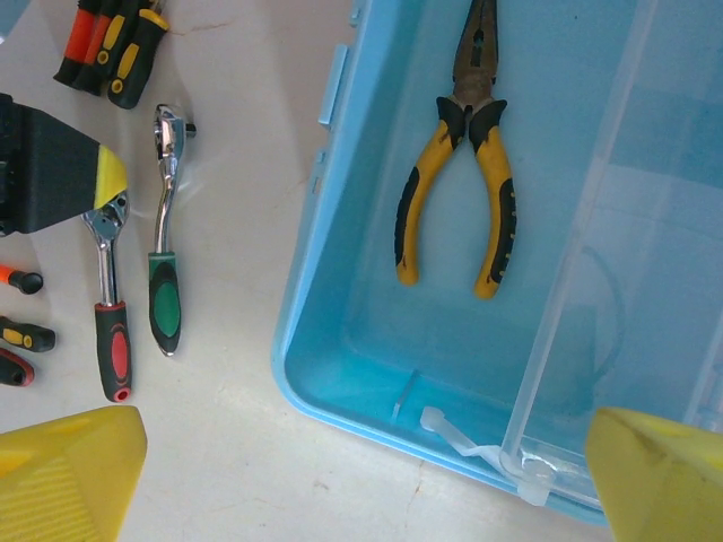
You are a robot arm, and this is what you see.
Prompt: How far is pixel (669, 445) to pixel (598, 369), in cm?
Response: 15.9

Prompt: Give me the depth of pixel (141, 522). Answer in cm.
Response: 30.1

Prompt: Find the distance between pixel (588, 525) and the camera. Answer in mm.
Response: 224

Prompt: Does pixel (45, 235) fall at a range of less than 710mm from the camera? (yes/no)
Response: Yes.

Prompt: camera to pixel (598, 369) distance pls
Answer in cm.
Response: 21.6

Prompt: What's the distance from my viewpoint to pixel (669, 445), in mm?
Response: 73

